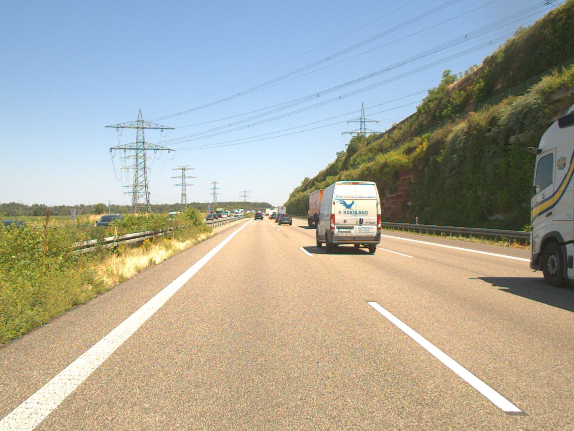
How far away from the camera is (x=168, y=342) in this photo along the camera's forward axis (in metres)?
7.06

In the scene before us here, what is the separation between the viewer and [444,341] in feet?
24.2

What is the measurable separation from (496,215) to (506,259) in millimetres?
22163

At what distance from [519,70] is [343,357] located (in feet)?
175

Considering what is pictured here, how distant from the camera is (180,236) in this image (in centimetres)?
2884

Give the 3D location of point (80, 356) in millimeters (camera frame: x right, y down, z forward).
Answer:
(-2134, 1390, 6231)

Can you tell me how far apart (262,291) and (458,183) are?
40765mm

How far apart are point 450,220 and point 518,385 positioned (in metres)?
45.7

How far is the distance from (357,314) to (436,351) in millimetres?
2568

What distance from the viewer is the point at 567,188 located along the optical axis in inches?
524

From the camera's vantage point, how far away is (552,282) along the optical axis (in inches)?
557

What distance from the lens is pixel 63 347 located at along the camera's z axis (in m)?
6.75

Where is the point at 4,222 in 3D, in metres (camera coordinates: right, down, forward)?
(-4.79, 0.12, 10.16)

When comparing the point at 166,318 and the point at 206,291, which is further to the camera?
the point at 206,291

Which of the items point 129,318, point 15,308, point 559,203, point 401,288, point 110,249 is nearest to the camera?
point 15,308

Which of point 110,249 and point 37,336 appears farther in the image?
point 110,249

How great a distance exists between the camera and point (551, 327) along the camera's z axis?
8.40 meters

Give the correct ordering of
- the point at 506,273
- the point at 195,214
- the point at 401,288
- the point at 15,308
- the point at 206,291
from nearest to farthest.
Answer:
the point at 15,308 < the point at 206,291 < the point at 401,288 < the point at 506,273 < the point at 195,214

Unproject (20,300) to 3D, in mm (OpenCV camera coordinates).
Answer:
(-3581, 1090, 8088)

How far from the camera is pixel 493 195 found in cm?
4233

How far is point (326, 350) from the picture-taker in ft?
22.1

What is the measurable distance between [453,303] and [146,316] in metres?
5.27
